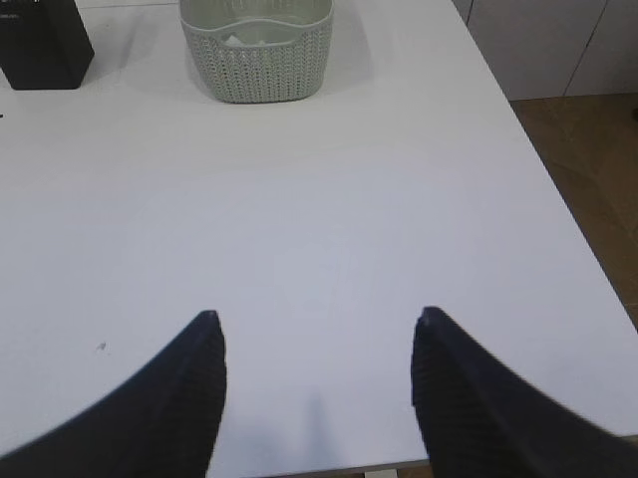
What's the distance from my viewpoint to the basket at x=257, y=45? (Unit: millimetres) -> Approximately 463 millimetres.
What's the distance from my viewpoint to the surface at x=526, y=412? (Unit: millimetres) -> Approximately 74 millimetres.
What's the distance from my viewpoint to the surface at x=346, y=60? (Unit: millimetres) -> Approximately 581 millimetres.
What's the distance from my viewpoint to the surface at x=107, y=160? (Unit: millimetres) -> Approximately 474 millimetres.
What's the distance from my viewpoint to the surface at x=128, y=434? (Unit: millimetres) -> Approximately 69 millimetres.
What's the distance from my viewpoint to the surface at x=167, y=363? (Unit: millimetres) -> Approximately 90 millimetres.
